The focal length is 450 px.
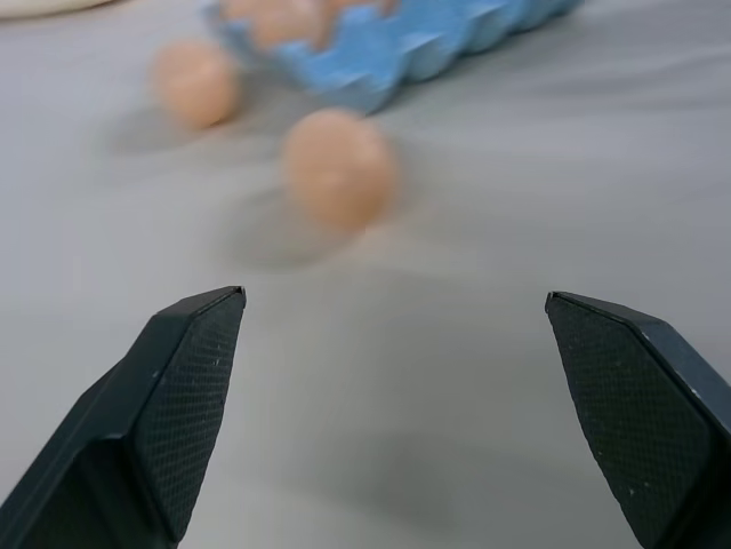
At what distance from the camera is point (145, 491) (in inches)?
2.36

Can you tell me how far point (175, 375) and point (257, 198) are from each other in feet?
0.447

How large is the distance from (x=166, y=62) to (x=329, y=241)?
12.2 centimetres

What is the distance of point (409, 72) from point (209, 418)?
0.661 feet

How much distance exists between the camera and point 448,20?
0.749 feet

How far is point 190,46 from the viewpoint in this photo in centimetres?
21.0

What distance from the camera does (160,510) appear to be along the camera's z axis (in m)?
0.063

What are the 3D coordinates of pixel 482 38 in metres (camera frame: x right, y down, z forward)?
(0.063, -0.127, 0.239)

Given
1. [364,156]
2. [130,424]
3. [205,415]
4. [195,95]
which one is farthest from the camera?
[195,95]

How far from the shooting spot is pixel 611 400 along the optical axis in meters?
0.077

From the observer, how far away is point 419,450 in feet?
0.356

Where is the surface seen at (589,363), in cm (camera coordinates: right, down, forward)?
(4.3, 1.6, 8.4)

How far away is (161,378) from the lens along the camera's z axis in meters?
0.063

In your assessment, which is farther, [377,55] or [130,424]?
[377,55]

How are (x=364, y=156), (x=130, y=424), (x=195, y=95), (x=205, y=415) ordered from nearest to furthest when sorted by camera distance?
(x=130, y=424) → (x=205, y=415) → (x=364, y=156) → (x=195, y=95)

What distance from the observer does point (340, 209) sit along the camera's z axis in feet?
0.503

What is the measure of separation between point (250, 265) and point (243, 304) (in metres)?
0.066

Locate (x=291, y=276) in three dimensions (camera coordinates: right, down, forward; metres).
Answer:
(-0.026, 0.000, 0.160)

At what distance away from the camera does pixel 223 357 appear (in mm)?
89

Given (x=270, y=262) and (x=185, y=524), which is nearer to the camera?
(x=185, y=524)

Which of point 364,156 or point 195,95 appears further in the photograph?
point 195,95

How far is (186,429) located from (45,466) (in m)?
0.019
